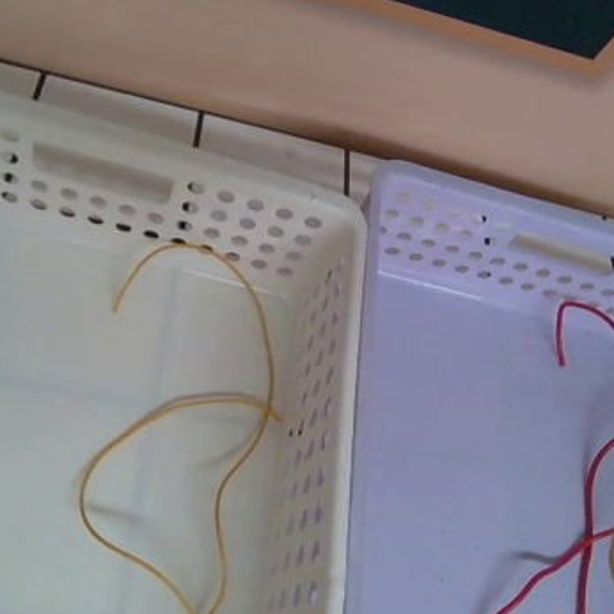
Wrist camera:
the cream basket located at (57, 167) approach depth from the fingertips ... 25 centimeters
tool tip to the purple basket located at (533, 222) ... 32 centimeters
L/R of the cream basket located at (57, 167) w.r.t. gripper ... Left
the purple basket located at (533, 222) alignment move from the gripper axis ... Right by 14 centimeters, down by 7 centimeters
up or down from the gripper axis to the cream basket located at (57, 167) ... Down
